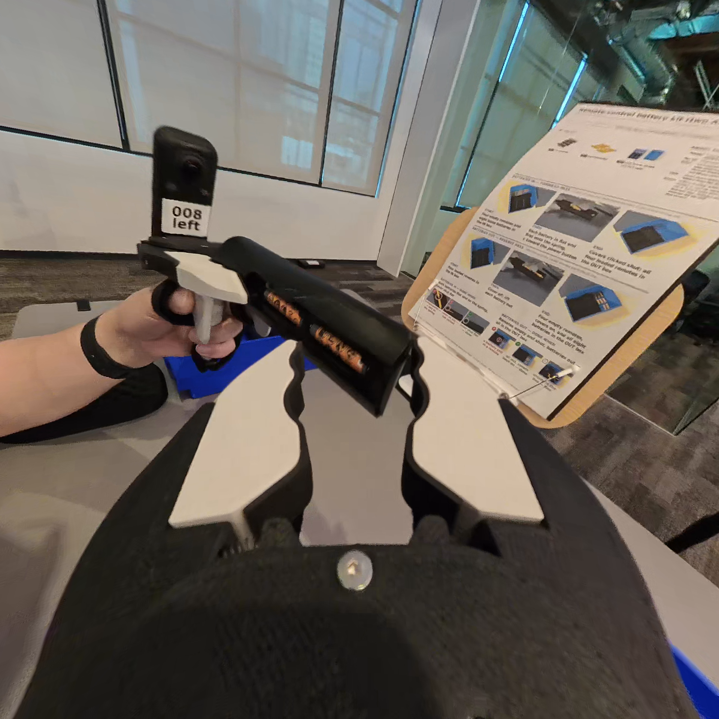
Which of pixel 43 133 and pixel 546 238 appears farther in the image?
pixel 43 133

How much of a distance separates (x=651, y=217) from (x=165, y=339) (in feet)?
1.837

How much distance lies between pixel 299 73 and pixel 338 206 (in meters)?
1.051

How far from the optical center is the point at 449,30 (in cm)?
261.4

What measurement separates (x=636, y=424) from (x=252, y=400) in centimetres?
282.1

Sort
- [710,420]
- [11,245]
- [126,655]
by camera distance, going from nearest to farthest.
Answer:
[126,655]
[11,245]
[710,420]

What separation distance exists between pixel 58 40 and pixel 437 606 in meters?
3.058

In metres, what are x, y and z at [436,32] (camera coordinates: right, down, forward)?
(0.685, -2.929, 2.698)

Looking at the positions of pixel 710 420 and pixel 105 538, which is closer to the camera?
pixel 105 538

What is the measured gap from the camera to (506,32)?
315.9 cm

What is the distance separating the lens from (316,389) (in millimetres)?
560

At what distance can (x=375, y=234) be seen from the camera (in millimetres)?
3620

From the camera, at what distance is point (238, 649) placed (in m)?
0.042

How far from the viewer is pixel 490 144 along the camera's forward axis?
390.1 centimetres

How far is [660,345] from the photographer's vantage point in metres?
3.703

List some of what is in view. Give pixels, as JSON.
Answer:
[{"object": "blue bin", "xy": [218, 373]}]

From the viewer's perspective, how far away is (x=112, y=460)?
1.220 feet

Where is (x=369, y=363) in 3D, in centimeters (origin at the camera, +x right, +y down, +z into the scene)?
(0.4, 0.2, 13.4)
